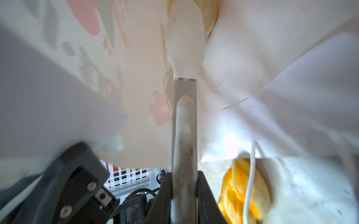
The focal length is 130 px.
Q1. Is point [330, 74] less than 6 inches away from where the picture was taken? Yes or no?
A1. yes

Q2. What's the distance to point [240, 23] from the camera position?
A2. It's roughly 5.5 inches from the lens.

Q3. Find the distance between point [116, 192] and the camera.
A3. 25.2 inches or so.

